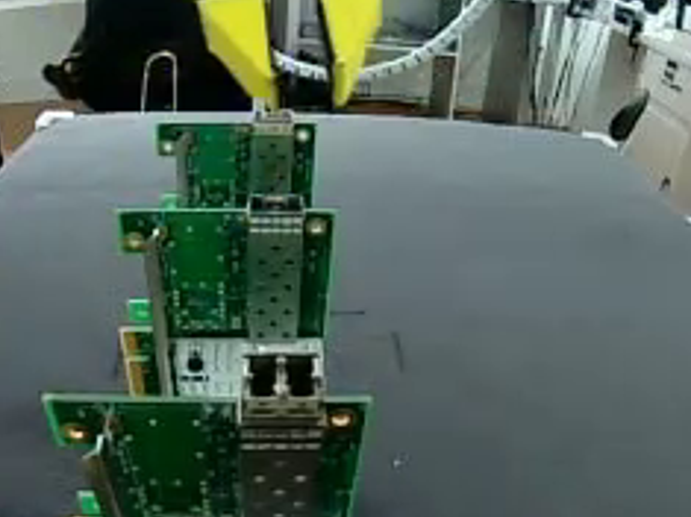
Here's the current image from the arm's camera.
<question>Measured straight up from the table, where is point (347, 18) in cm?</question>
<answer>19.6</answer>
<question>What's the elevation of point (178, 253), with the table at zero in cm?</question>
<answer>13.6</answer>
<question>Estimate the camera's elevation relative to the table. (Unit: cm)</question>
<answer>23.5</answer>
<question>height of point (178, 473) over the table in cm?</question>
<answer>12.9</answer>
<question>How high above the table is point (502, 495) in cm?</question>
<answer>0.0</answer>
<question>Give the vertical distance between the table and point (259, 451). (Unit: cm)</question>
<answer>15.1</answer>
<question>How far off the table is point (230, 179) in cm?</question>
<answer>12.7</answer>
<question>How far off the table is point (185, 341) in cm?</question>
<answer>10.5</answer>
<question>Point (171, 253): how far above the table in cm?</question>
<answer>13.6</answer>
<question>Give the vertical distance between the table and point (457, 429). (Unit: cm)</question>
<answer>0.0</answer>
